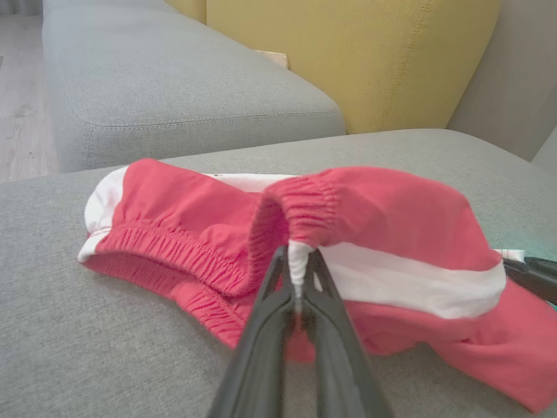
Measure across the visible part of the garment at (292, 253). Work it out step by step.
True size ≈ 32.2 cm
Opposite edges: (85, 209), (553, 310)
Size in pixels = sqrt((553 - 85)^2 + (310 - 209)^2) = 479 px
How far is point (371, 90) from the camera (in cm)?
66.9
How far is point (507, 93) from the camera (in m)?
0.71
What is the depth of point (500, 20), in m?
0.68
